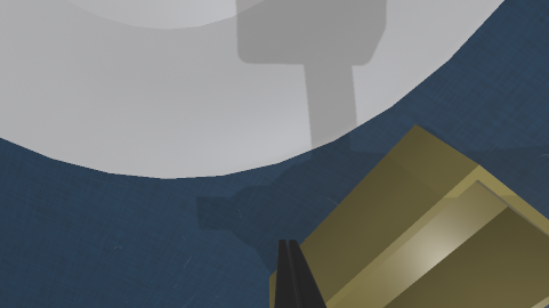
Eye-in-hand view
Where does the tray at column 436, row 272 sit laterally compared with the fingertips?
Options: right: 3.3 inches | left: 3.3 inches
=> right: 3.3 inches
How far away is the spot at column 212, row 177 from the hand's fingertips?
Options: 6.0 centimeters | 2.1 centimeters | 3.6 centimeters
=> 6.0 centimeters
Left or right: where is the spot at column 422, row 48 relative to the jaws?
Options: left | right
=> right
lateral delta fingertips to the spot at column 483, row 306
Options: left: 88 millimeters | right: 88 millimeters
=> right: 88 millimeters
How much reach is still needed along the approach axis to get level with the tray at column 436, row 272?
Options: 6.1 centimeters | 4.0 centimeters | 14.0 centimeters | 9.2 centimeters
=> 4.0 centimeters
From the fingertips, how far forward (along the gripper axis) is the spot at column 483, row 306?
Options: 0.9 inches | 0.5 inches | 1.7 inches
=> 0.5 inches
